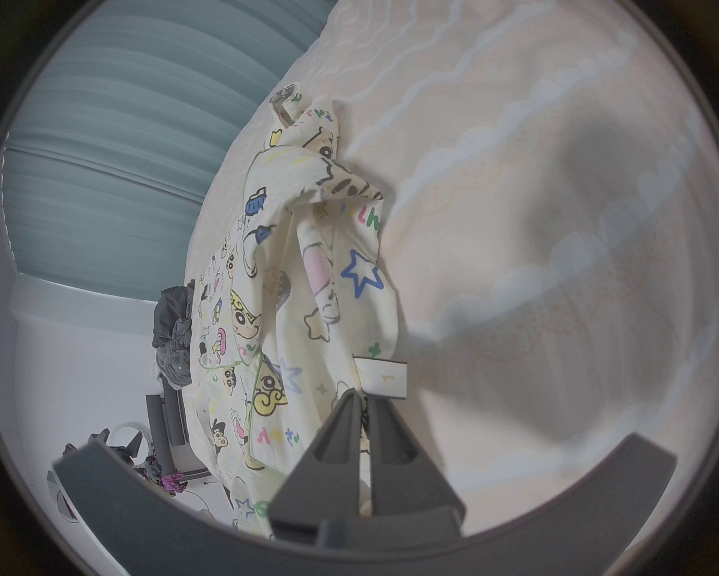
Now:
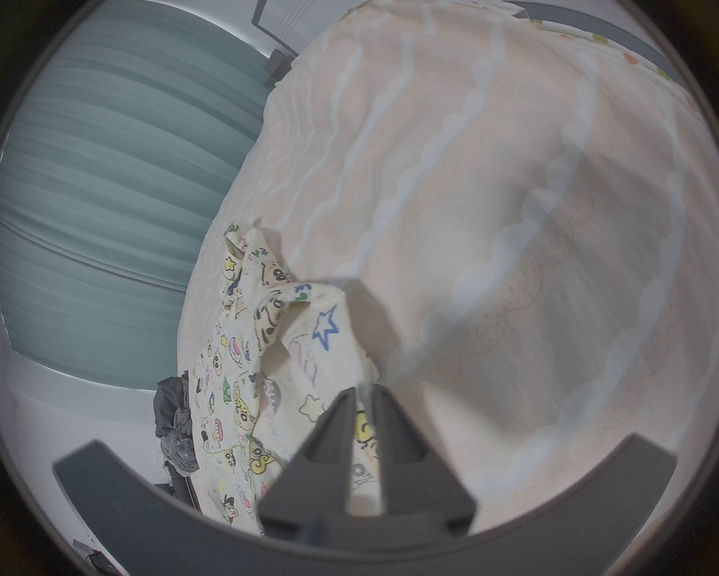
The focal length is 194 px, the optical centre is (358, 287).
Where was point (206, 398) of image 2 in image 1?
[212, 305]
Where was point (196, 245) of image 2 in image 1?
[221, 155]
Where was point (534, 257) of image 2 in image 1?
moved
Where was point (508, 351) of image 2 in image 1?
moved
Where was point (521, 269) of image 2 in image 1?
moved
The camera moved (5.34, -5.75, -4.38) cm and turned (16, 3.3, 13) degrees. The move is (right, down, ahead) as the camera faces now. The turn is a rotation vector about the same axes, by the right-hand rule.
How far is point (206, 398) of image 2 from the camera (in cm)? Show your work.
In image 1: (212, 305)
Lens distortion: too large to triangulate
Estimated depth: about 31.5 cm
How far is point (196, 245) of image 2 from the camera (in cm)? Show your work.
In image 1: (221, 155)
Lens distortion: too large to triangulate
Estimated depth: about 114.7 cm
